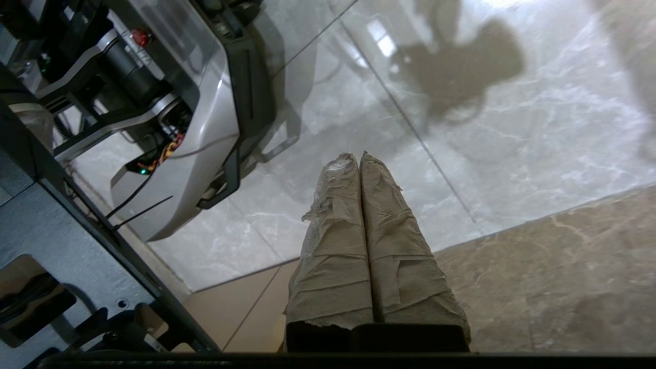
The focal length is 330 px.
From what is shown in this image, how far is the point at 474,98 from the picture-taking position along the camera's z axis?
0.633 m

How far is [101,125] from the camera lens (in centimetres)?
67.2

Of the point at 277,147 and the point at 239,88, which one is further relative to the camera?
the point at 277,147

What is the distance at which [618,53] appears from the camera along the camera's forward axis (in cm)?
52.3

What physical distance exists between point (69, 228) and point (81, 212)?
1.5 cm

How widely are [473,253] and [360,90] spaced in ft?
1.451

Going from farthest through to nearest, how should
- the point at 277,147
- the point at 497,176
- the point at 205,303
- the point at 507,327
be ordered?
the point at 205,303 > the point at 277,147 > the point at 497,176 > the point at 507,327

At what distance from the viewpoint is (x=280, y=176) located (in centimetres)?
90.8

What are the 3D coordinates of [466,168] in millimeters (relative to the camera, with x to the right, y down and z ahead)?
(296, -39, 708)

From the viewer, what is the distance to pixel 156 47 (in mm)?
547

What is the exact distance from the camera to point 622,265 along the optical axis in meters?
0.510

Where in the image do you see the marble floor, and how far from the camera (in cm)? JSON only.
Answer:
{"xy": [513, 127], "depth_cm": 63.5}

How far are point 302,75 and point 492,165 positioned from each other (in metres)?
0.453

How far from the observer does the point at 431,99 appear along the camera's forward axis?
665 millimetres

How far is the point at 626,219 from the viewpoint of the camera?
1.865ft

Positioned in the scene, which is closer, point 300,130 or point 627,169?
point 627,169

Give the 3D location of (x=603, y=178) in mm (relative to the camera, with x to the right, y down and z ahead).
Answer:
(521, -16, 620)

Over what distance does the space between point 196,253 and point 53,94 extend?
2.520ft
